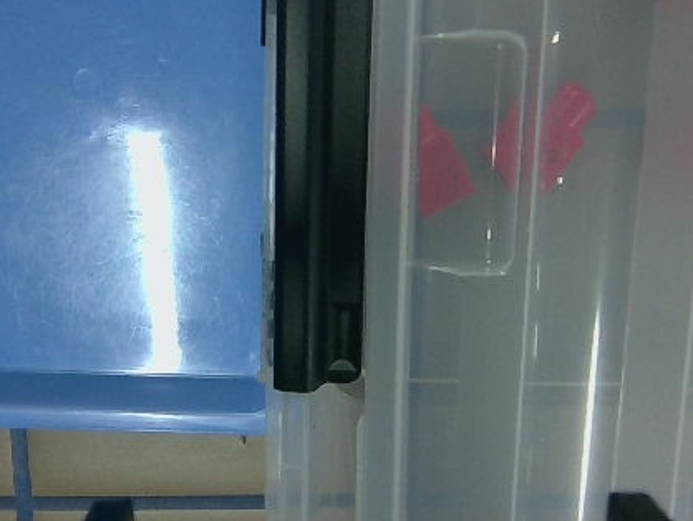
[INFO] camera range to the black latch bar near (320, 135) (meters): 0.266
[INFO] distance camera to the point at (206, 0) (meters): 0.411
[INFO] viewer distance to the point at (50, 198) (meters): 0.432
